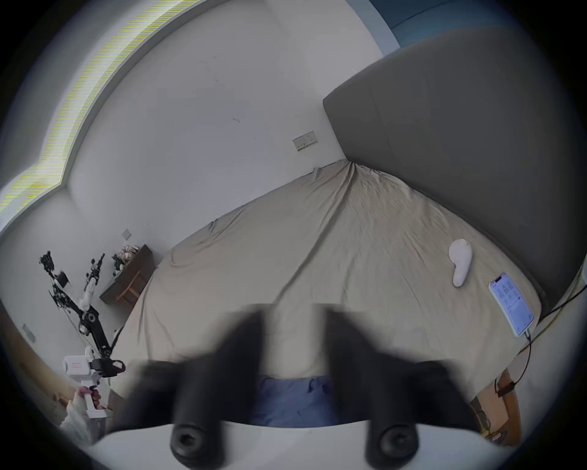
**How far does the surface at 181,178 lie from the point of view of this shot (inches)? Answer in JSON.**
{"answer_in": 49.1}

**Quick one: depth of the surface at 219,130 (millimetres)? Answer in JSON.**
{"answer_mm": 1092}

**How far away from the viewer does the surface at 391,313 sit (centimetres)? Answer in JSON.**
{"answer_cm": 30.5}

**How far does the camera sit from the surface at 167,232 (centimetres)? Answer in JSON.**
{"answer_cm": 149.8}

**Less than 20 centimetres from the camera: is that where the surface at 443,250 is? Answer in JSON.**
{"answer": false}

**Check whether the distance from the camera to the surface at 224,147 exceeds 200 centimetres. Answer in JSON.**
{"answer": false}

